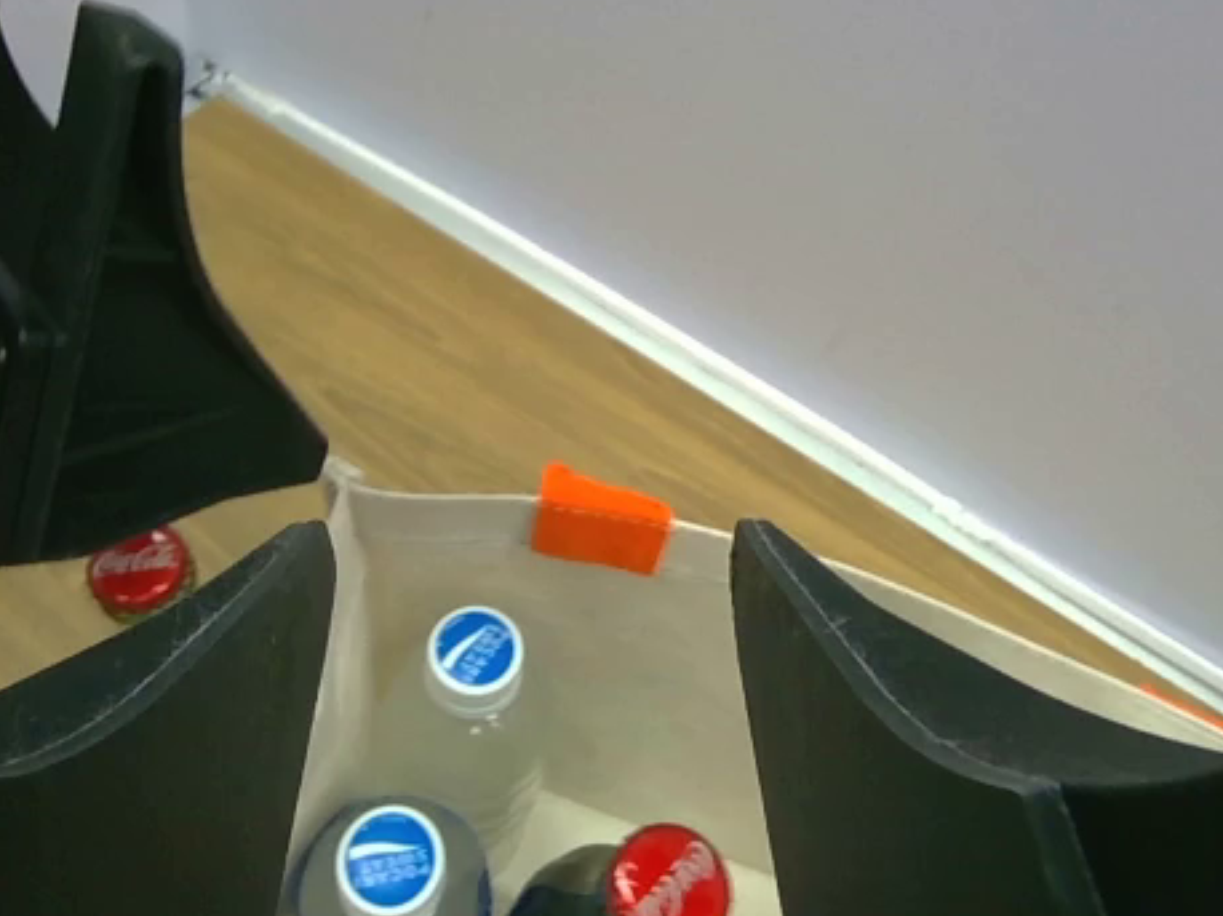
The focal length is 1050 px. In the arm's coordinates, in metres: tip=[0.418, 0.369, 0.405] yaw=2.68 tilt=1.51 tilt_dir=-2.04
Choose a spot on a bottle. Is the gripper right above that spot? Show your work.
Bottle: pixel (393, 887)
Spot straight below the gripper: (470, 877)
Gap right in the image ~ -0.021 m
Gap up in the image ~ -0.009 m
Image right, in the arm's axes = (cos(yaw), sin(yaw)) = (cos(2.68), sin(2.68)) = (-0.895, 0.445)
Image up, in the arm's axes = (-sin(yaw), cos(yaw)) = (-0.445, -0.895)
Move = gap right * image right + gap up * image up = -0.021 * (-0.895, 0.445) + (-0.009) * (-0.445, -0.895) = (0.023, -0.001) m
New position = tip + move = (0.418, 0.369) + (0.023, -0.001) = (0.441, 0.368) m
Distance to move = sqrt(0.023**2 + (-0.001)**2) = 0.023 m
Lined up (within 0.02 m)? 0.023 >= 0.02, so no
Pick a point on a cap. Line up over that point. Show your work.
Cap: pixel (666, 901)
Spot straight below the gripper: (470, 877)
Gap right in the image ~ 0.039 m
Gap up in the image ~ -0.026 m
Image right, in the arm's axes = (cos(yaw), sin(yaw)) = (cos(2.68), sin(2.68)) = (-0.895, 0.445)
Image up, in the arm's axes = (-sin(yaw), cos(yaw)) = (-0.445, -0.895)
Move = gap right * image right + gap up * image up = 0.039 * (-0.895, 0.445) + (-0.026) * (-0.445, -0.895) = (-0.023, 0.041) m
New position = tip + move = (0.418, 0.369) + (-0.023, 0.041) = (0.395, 0.410) m
Distance to move = sqrt((-0.023)**2 + 0.041**2) = 0.047 m
Lined up to begin with (within 0.02 m)? 0.047 >= 0.02, so no
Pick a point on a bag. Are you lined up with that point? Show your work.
Bag: pixel (631, 674)
Spot straight below the gripper: (470, 877)
Gap right in the image ~ 0.058 m
Gap up in the image ~ 0.079 m
Image right, in the arm's axes = (cos(yaw), sin(yaw)) = (cos(2.68), sin(2.68)) = (-0.895, 0.445)
Image up, in the arm's axes = (-sin(yaw), cos(yaw)) = (-0.445, -0.895)
Move = gap right * image right + gap up * image up = 0.058 * (-0.895, 0.445) + 0.079 * (-0.445, -0.895) = (-0.087, -0.045) m
New position = tip + move = (0.418, 0.369) + (-0.087, -0.045) = (0.331, 0.324) m
Distance to move = sqrt((-0.087)**2 + (-0.045)**2) = 0.098 m
Lined up (within 0.02 m)? 0.098 >= 0.02, so no
